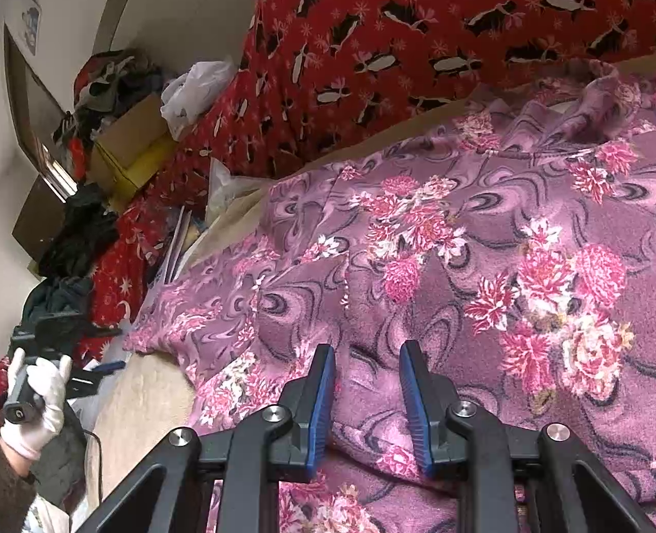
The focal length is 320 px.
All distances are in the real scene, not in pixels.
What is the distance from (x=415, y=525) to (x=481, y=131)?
200 mm

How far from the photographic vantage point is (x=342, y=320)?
13.3 cm

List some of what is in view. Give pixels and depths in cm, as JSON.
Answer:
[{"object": "purple floral garment", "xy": [538, 278], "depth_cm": 8.7}, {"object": "red penguin-print blanket", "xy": [435, 16], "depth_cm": 22.8}]

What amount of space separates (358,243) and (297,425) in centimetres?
10.3

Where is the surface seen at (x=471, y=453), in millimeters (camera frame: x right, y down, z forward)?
(32, 43, 57)

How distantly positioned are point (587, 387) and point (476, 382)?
0.121 feet

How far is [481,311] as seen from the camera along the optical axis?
0.316ft

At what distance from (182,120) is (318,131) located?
32.0 centimetres

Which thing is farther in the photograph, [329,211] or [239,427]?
[329,211]

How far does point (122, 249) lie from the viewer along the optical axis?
69.1 cm

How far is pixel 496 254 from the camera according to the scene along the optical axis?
10.2 cm

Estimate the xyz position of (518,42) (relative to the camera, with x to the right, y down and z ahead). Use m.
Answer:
(0.178, -0.223, 0.207)

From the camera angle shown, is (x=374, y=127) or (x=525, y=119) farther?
(x=374, y=127)

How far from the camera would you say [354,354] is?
122 millimetres

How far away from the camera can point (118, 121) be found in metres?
0.631

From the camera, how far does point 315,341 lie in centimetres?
13.6

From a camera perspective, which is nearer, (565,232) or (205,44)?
(565,232)

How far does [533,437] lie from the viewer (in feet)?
0.197
